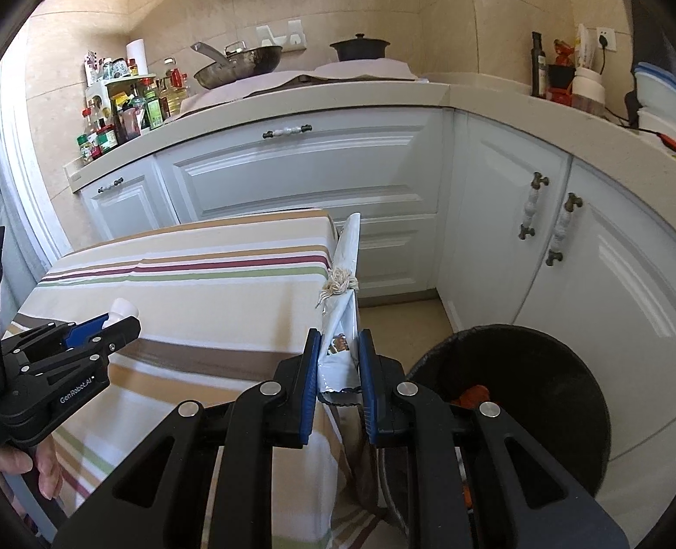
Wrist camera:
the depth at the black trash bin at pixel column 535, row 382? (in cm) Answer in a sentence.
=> From the viewpoint of this photo, the black trash bin at pixel column 535, row 382 is 25.7 cm away.
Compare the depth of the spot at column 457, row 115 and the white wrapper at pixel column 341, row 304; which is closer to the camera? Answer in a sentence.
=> In the comparison between the spot at column 457, row 115 and the white wrapper at pixel column 341, row 304, the closer to the camera is the white wrapper at pixel column 341, row 304.
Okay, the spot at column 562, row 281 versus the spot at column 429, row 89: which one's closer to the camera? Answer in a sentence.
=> In the depth comparison of the spot at column 562, row 281 and the spot at column 429, row 89, the closer one is the spot at column 562, row 281.
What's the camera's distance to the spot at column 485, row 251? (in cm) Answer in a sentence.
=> Along the camera's viewing axis, the spot at column 485, row 251 is 54.0 cm out.
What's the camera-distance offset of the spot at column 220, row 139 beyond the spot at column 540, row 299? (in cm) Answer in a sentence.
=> The spot at column 220, row 139 is farther from the camera than the spot at column 540, row 299 by 20.6 cm.
